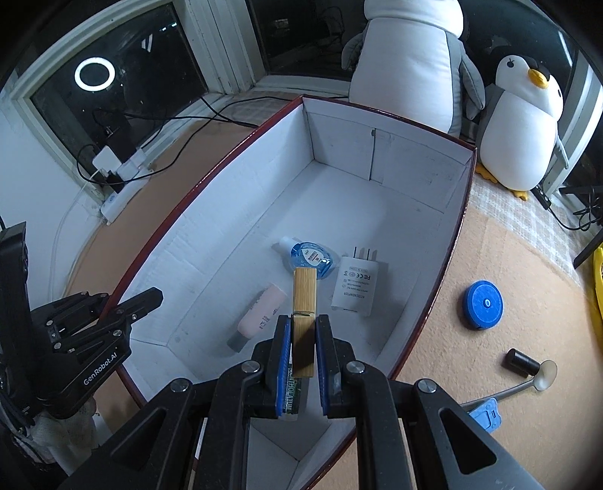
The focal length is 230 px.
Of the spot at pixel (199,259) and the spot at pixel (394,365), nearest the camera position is the spot at pixel (394,365).
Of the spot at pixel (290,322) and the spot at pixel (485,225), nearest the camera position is the spot at pixel (290,322).
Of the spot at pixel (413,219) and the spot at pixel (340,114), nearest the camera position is the spot at pixel (340,114).
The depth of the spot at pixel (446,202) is 21.9 cm.
